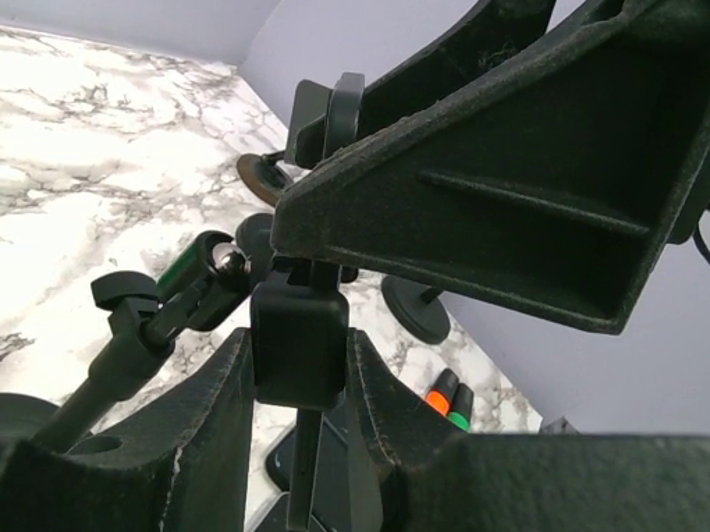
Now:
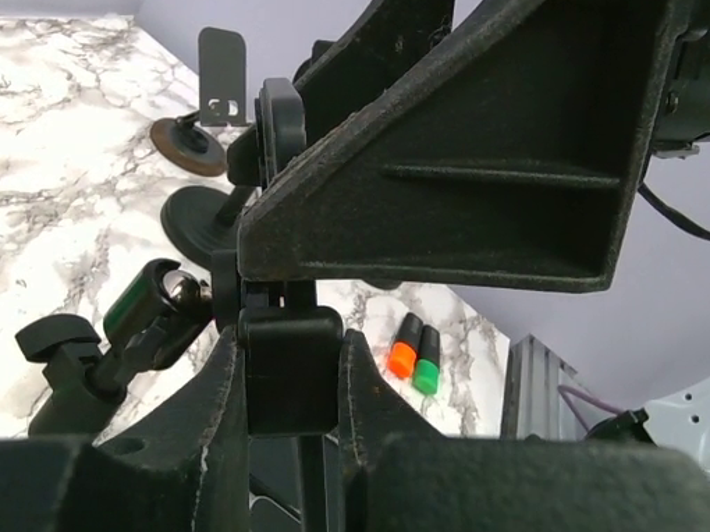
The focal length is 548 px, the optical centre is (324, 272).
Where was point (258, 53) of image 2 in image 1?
hidden
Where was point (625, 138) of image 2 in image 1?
moved
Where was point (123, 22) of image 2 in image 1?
[227, 70]
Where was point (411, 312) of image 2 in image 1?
[449, 368]
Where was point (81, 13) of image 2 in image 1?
[195, 56]
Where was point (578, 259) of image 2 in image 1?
moved
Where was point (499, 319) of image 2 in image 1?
[532, 395]
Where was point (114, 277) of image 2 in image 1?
hidden
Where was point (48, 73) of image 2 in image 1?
[161, 99]
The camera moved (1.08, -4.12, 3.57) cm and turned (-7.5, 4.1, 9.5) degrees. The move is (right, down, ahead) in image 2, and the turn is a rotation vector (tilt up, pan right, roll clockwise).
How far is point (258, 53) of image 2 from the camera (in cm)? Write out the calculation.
Same point in image 1: hidden, so can't triangulate
Depth ≈ 76.2 cm
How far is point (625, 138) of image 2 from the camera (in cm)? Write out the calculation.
Same point in image 1: it moved, so can't triangulate
Depth ≈ 10.7 cm
